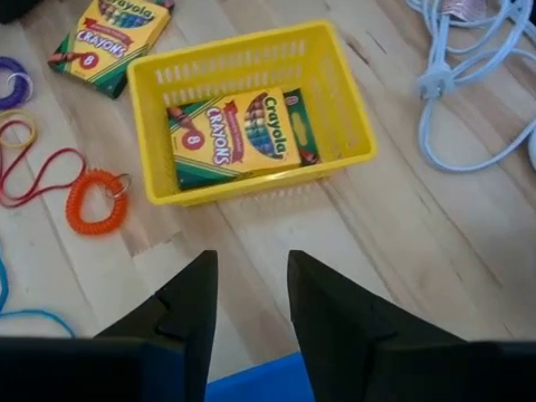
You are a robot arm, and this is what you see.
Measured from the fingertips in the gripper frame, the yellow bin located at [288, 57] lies 4.4 cm right, 6.3 cm up and 21.0 cm forward.
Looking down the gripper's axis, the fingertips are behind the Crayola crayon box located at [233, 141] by 19.1 cm.
